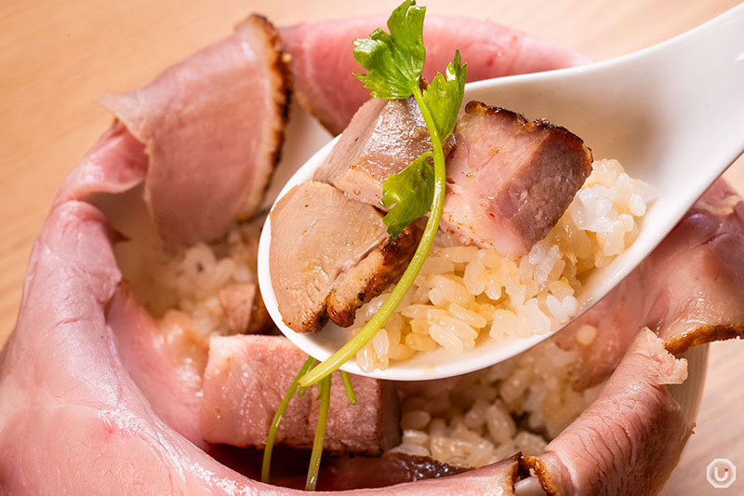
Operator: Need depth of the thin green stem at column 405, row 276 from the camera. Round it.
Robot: The depth is 7 in.
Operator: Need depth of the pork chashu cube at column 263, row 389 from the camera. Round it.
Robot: The depth is 9 in.
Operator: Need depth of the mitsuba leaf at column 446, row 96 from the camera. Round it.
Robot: The depth is 7 in.
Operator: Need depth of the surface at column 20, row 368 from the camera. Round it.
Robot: The depth is 9 in.
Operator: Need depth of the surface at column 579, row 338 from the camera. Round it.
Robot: The depth is 9 in.
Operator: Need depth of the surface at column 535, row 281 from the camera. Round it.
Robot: The depth is 7 in.
